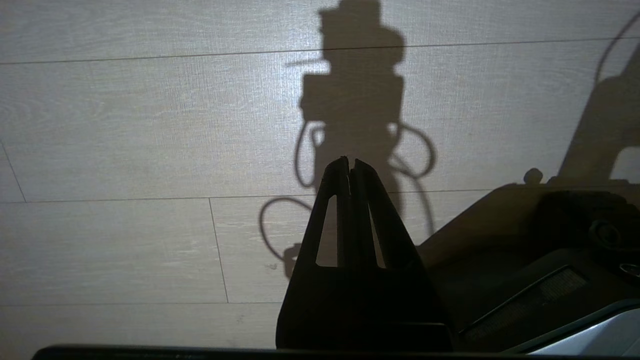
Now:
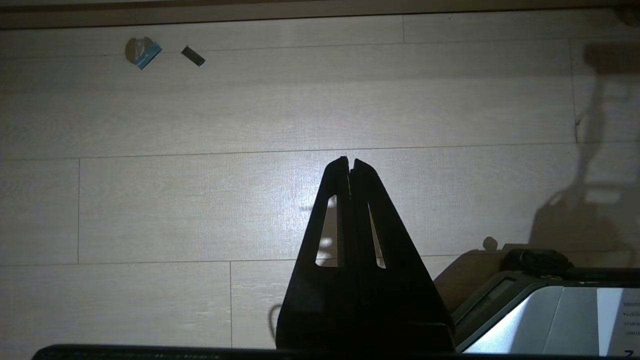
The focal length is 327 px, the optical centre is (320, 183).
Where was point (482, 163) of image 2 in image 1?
[549, 68]
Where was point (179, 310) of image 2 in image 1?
[160, 249]
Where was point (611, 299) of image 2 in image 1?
out of view
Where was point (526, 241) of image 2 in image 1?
[582, 173]
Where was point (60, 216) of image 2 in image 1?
out of view
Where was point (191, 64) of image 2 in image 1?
out of view
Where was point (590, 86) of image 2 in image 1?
out of view
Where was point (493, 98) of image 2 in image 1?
out of view
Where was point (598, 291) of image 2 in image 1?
out of view
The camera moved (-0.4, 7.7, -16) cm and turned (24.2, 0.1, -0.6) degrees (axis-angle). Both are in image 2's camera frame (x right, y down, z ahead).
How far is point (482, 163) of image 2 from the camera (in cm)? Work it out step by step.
Match in image 1: (549, 68)
Lens distortion: small
Without the rotation = (549, 68) rotated by (-24.2, -0.1, 0.6) degrees = (537, 213)
Parallax in x = 537 - 482 = 55 px
Pixels from centre = 537 - 320 = 217 px
Depth = (focal length × move right - pixels from centre × move ahead) / parallax = (327 × (-0.4) - 217 × (-16)) / 55 = (-130.8 - (-3472)) / 55 = 3341.2 / 55 = 60.7 cm
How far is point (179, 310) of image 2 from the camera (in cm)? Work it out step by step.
Match in image 1: (160, 249)
Lens distortion: small
Without the rotation = (160, 249) rotated by (-24.2, -0.1, 0.6) degrees = (125, 415)
Parallax in y = 415 - 310 = 105 px
Pixels from centre = 415 - 183 = 232 px
Depth = (focal length × move down - pixels from centre × move ahead) / parallax = (327 × 7.7 - 232 × (-16)) / 105 = (2517.9 - (-3712)) / 105 = 6229.9 / 105 = 59.3 cm
